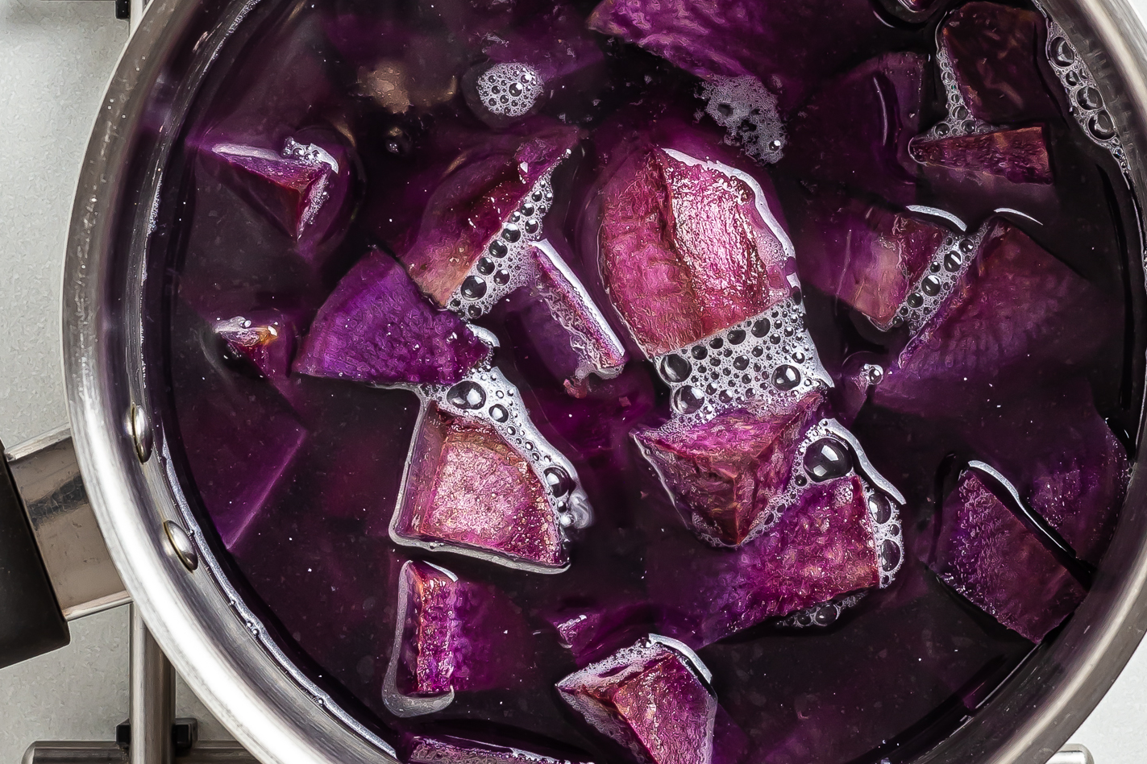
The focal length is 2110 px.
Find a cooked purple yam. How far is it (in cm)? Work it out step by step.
Pixel: (741, 18)
Endpoints: (598, 4), (877, 35)
Size in the image = √((877 - 598)² + (35 - 4)²) = 281 px
Physical size ≈ 4.4 cm
Distance = focal length · physical size / size in the image = 2110 · 4.4 / 281 = 33.0 cm
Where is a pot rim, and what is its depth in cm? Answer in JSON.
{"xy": [204, 592], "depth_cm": 33.3}
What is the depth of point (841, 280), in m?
0.336
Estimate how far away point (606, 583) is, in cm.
33.8
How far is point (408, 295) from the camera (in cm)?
33.3
